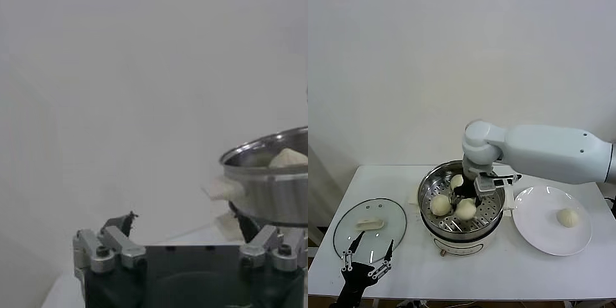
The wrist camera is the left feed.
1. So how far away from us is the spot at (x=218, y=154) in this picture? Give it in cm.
70.5
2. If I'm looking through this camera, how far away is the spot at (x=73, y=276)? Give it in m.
0.667
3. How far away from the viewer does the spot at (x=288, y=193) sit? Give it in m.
0.293
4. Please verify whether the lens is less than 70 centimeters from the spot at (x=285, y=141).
yes
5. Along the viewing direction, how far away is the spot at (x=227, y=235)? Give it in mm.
370
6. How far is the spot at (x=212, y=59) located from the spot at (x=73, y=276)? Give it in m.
0.630
